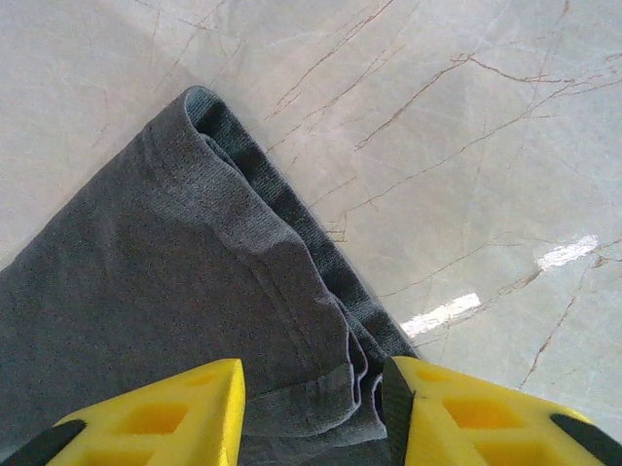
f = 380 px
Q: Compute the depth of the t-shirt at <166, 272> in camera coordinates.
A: 13.8 cm
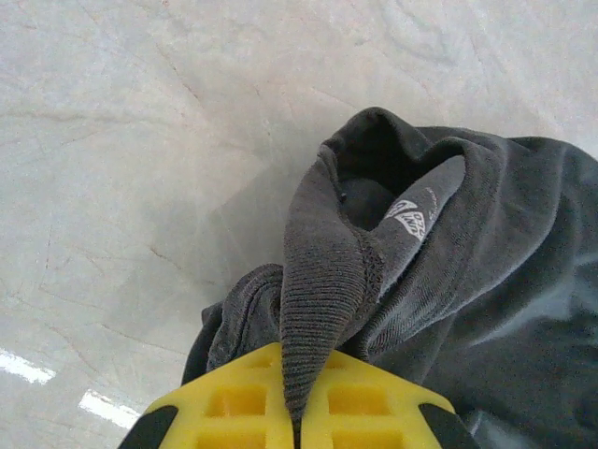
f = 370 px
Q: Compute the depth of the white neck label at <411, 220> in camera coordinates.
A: 10.6 cm
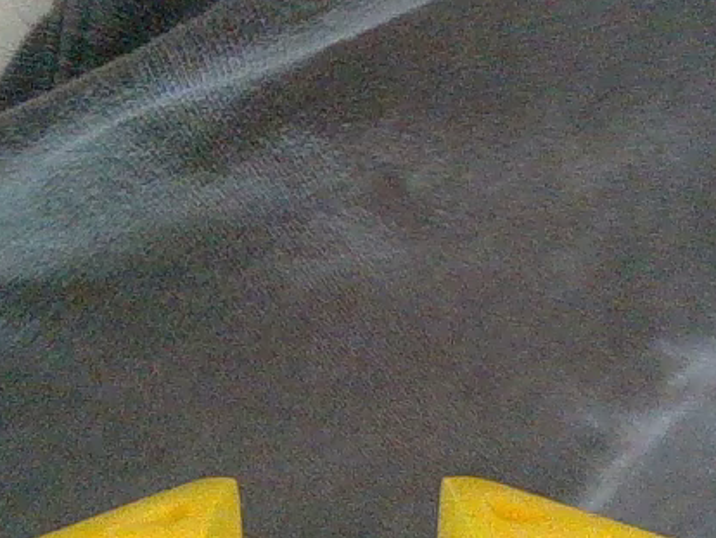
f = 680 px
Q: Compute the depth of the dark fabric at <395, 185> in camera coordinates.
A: 12.9 cm
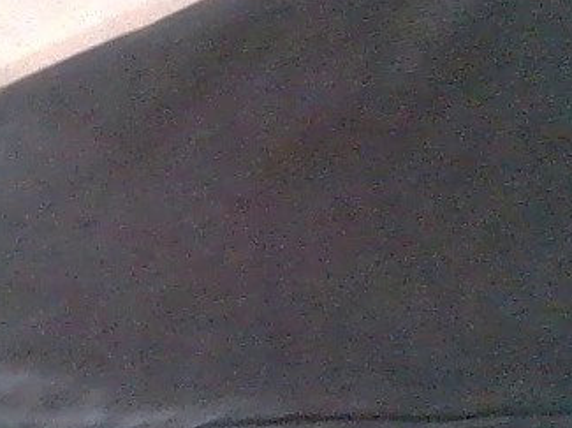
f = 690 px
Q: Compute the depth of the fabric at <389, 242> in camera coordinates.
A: 15.1 cm
